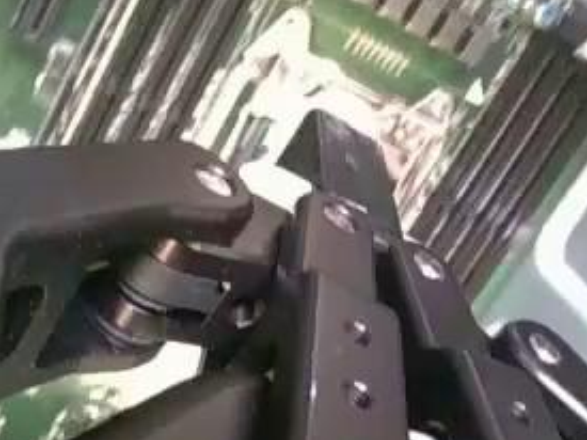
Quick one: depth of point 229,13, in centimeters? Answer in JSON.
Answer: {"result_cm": 24.5}
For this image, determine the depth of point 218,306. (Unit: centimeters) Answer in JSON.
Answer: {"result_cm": 11.1}
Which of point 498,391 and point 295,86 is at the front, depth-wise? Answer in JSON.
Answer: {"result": "point 498,391"}
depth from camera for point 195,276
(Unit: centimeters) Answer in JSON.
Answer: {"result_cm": 10.6}
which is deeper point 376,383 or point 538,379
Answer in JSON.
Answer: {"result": "point 538,379"}
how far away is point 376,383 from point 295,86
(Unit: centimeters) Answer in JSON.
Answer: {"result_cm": 18.0}
